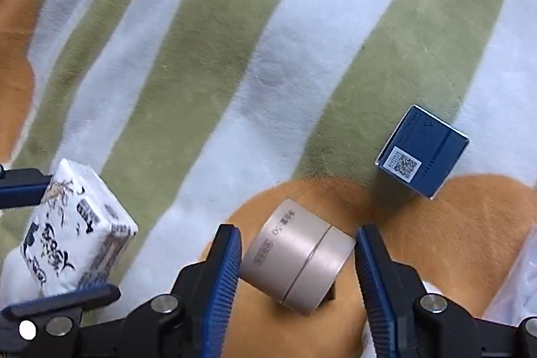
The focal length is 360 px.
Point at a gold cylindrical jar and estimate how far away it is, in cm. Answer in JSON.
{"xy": [298, 264], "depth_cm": 10.7}
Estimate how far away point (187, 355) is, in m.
0.066
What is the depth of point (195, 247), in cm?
23.5
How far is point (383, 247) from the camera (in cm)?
10.6
